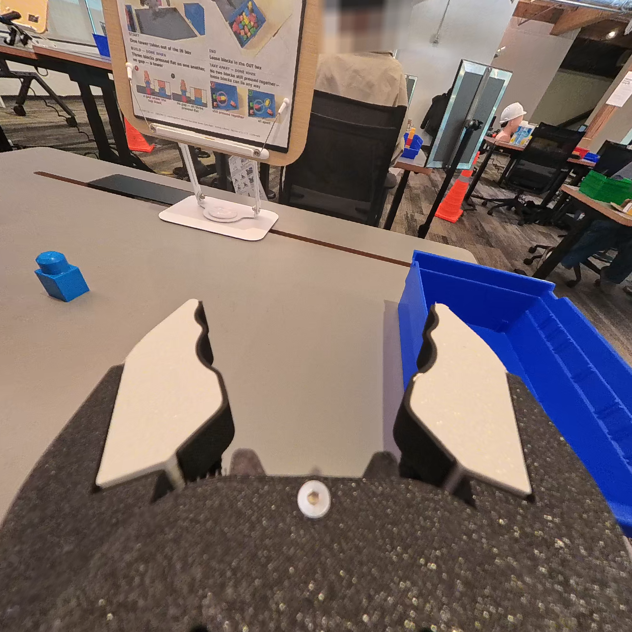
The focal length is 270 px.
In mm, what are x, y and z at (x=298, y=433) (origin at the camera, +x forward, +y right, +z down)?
(271, -18, 120)

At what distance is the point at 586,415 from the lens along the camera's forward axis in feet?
0.959

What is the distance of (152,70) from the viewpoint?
439 mm

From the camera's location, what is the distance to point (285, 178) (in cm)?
127.1

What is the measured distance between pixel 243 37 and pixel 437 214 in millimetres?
3281

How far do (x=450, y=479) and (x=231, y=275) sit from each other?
441 millimetres

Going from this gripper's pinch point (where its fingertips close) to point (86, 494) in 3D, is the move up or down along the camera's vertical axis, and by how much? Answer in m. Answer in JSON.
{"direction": "down", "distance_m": 0.045}

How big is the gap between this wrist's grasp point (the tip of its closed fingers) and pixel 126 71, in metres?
0.594

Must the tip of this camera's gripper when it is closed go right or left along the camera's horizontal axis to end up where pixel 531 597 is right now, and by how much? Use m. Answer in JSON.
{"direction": "right", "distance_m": 0.032}

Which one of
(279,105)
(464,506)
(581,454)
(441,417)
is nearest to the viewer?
(464,506)

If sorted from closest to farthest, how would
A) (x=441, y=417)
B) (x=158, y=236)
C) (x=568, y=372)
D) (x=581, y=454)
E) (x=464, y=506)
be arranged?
(x=464, y=506)
(x=441, y=417)
(x=581, y=454)
(x=568, y=372)
(x=158, y=236)

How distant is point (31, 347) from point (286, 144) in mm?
458

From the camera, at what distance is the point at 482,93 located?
3.034 feet

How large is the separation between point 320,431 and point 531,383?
31.4 cm

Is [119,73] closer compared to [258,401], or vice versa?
[258,401]

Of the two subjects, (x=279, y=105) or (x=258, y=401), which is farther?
(x=279, y=105)

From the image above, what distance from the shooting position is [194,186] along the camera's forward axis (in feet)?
1.952

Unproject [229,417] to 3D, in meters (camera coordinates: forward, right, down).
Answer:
(0.074, -0.024, 0.028)

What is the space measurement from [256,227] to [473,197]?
15.452 ft

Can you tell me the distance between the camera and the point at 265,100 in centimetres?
43.6

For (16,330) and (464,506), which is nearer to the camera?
(464,506)

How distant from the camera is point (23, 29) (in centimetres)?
165.6

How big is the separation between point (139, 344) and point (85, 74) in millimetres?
2650

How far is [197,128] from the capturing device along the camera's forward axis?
1.544ft

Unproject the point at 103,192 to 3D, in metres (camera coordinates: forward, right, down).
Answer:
(0.599, -0.480, -0.280)

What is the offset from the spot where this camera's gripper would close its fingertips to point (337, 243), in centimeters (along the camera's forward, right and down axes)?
(46.1, 4.9, -15.6)

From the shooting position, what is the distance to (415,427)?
2.67 inches
